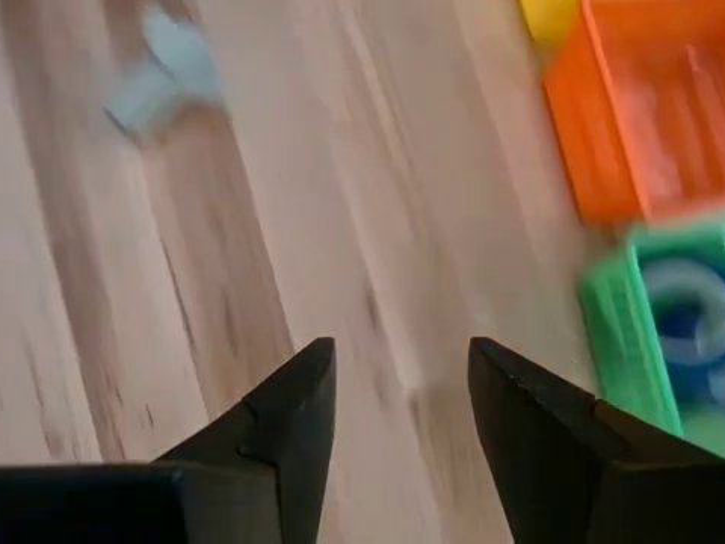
**Question:** How much more distant from the viewpoint is point x=621, y=248 than the blue tape roll @ x=694, y=309, in mm?
**Answer:** 38 millimetres

**Question:** the depth at point x=263, y=370, in mm?
**Answer:** 220 millimetres

**Question:** 500 millimetres: is point x=91, y=111 farther than that from the camera? Return a boolean.
**Answer:** false

**Question:** how far behind point x=509, y=361, depth-wise, is point x=197, y=355, in mm?
**Answer:** 124 millimetres

